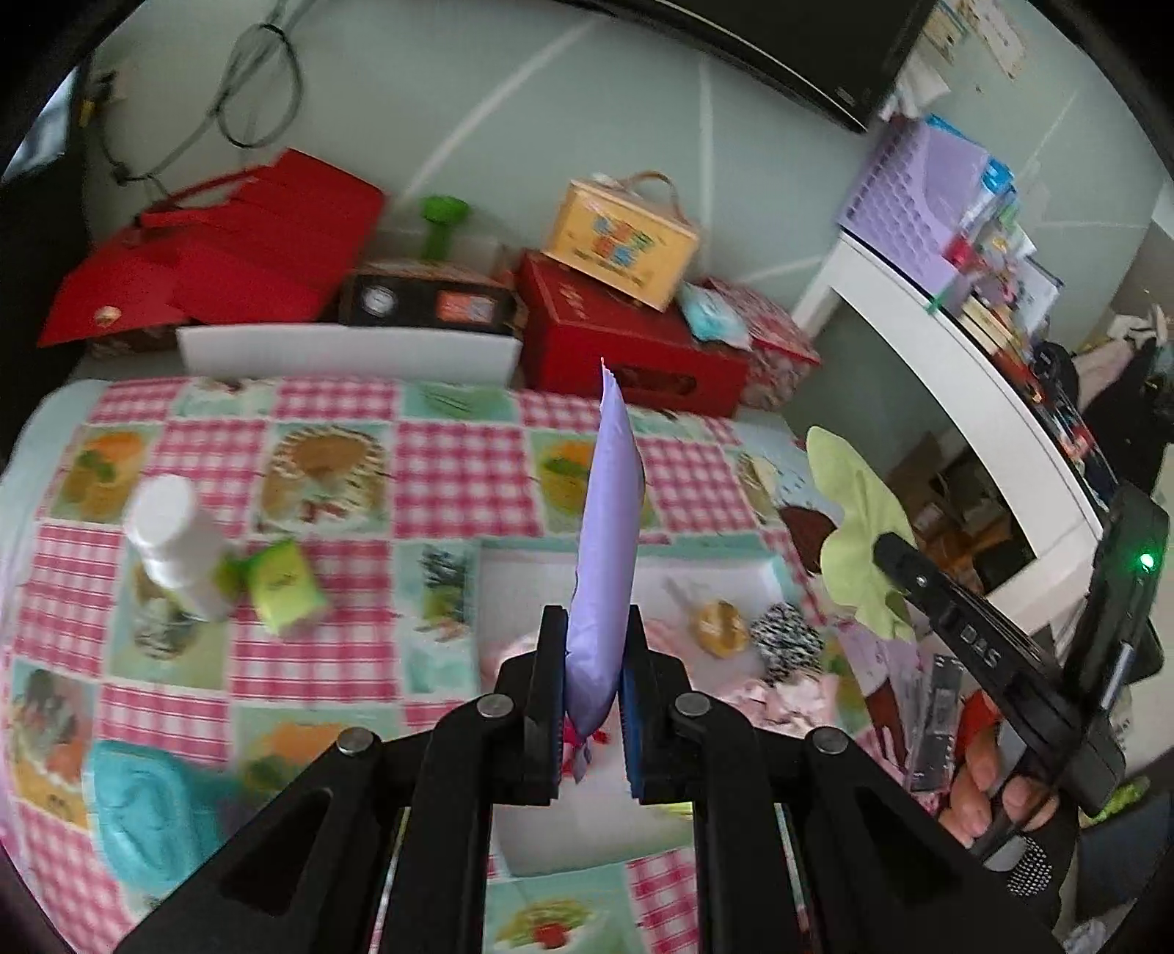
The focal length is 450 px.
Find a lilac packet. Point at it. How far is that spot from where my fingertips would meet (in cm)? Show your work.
Where the fingertips would meet: pixel (584, 622), depth: about 13.1 cm
Lilac packet: pixel (596, 621), depth: about 9.4 cm
Ahead = object depth - fingertip depth = 9.4 - 13.1 = -3.7 cm
Right of the fingertips: about 0.3 cm
Down from the fingertips: about -1.0 cm
Total distance = sqrt(ahead^2 + right^2 + down^2) = sqrt((-3.7)^2 + 0.3^2 + (-1.0)^2) = 3.8 cm
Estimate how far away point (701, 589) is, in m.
0.391
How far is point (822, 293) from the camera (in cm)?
72.2
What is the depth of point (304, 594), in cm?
24.9
